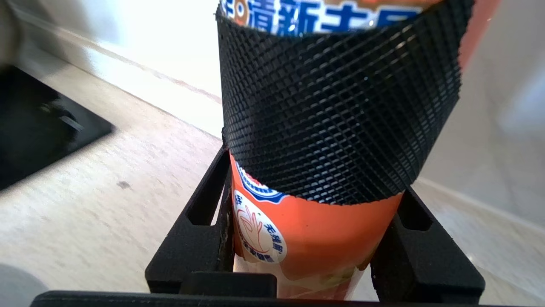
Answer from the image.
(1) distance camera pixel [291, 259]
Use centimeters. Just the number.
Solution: 8
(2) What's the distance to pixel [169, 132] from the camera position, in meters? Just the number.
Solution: 0.31
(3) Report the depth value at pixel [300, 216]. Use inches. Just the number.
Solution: 3
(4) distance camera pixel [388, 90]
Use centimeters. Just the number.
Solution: 5
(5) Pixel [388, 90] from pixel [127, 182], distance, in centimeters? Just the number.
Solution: 26
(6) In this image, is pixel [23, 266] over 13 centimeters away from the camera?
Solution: Yes
